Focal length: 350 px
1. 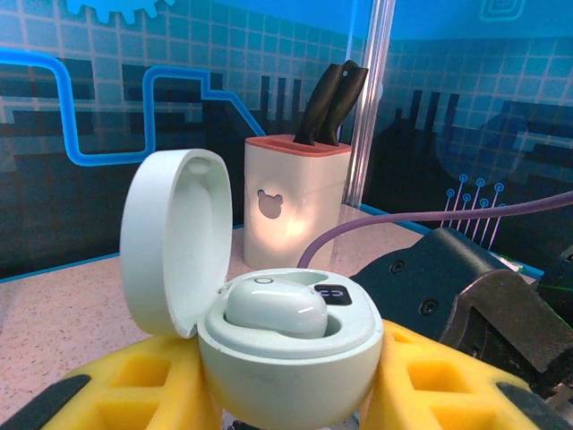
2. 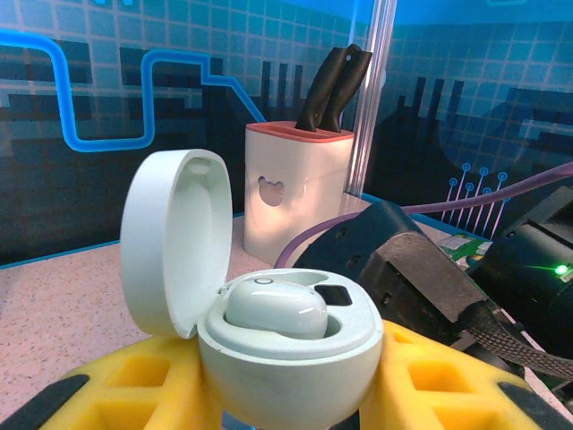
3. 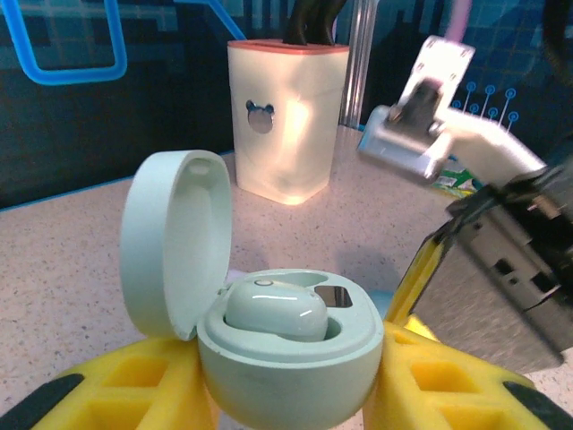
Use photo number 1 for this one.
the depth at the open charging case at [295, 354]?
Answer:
57 mm
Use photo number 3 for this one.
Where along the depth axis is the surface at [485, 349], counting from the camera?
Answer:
135 mm
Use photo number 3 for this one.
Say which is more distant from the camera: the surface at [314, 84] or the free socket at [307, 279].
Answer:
The surface at [314, 84]
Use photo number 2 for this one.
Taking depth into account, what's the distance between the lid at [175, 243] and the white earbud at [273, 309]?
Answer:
28 mm
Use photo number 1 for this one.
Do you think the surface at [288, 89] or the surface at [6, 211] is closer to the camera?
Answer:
The surface at [6, 211]
